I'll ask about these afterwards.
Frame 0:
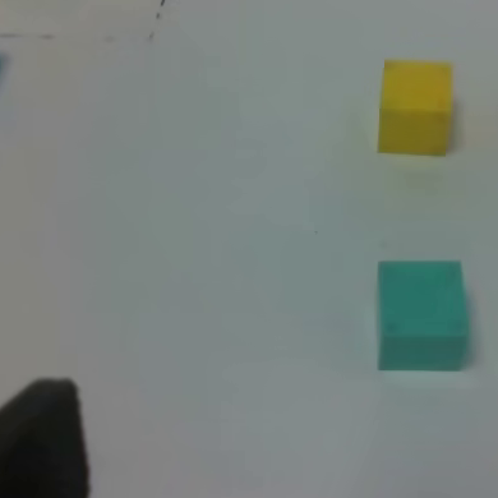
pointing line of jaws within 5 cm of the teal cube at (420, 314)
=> Nope
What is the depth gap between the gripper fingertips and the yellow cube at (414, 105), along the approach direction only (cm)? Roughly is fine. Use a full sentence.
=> The forward offset of the yellow cube at (414, 105) from the gripper's fingertips along the gripper's pointing direction is 33 cm.
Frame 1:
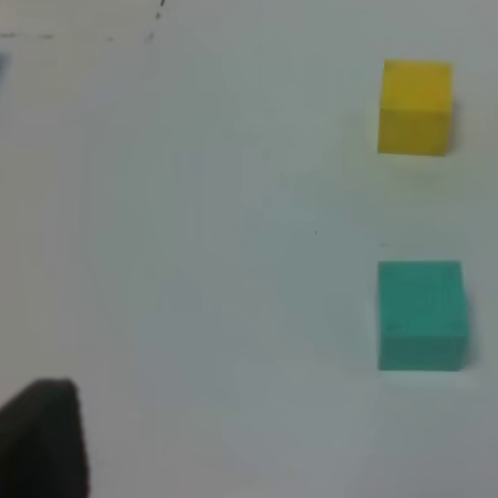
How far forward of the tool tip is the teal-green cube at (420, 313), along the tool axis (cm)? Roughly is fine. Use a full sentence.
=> Along the tool axis, the teal-green cube at (420, 313) sits beyond the tool tip by 22 cm.
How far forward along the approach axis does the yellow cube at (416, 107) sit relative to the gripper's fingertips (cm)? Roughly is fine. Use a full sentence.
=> To be level with the yellow cube at (416, 107), the gripper must still advance 33 cm.
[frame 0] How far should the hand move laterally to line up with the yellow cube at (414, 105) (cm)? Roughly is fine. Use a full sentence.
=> Measured sideways from the fingers, the position of the yellow cube at (414, 105) is 6 cm to the right.
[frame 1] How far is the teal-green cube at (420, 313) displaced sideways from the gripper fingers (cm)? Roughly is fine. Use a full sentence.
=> The off-center distance of the teal-green cube at (420, 313) from the gripper centerline is 5 cm to the right.
